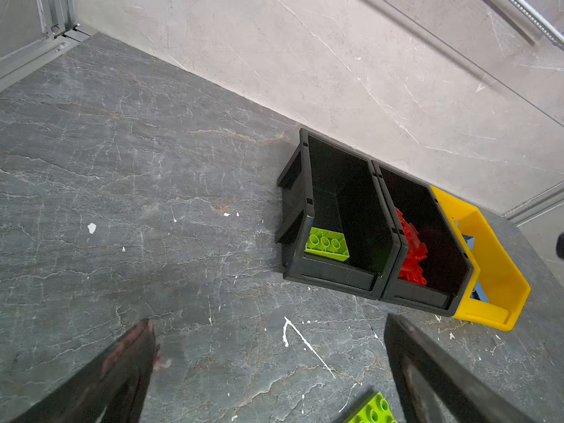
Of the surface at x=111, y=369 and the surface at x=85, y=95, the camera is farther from the surface at x=85, y=95.
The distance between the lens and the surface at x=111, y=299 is 191 millimetres.
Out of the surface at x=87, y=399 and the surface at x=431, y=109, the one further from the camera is the surface at x=431, y=109.
